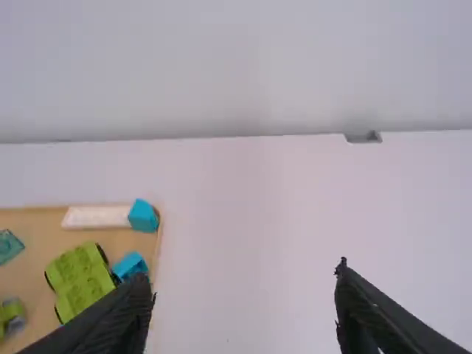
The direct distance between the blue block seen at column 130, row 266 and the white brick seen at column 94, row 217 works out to 112 mm.
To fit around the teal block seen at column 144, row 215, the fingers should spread 42 mm.
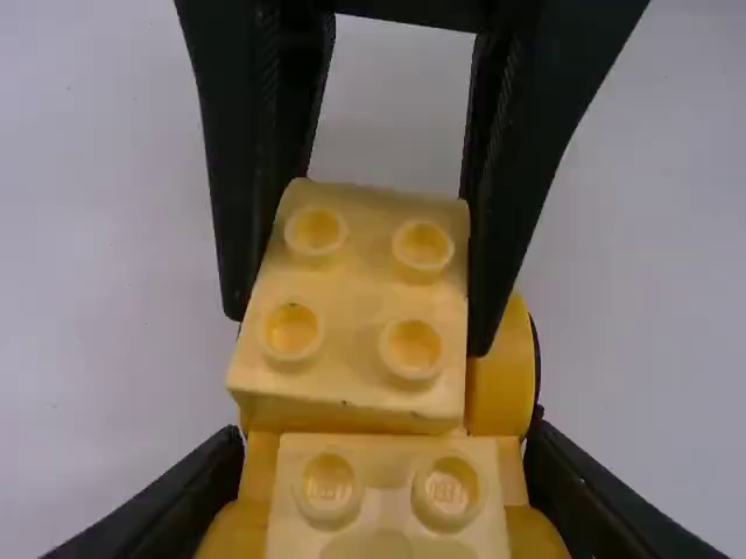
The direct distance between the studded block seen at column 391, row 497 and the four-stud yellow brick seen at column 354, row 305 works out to 26 mm.
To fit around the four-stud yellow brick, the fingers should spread 32 mm.
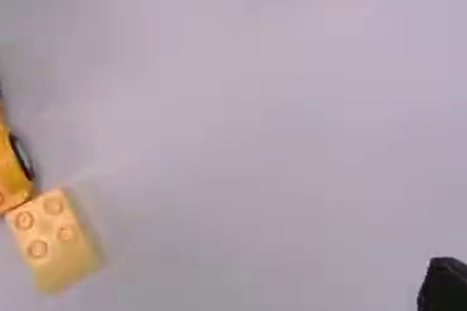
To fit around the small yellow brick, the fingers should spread 34 mm.
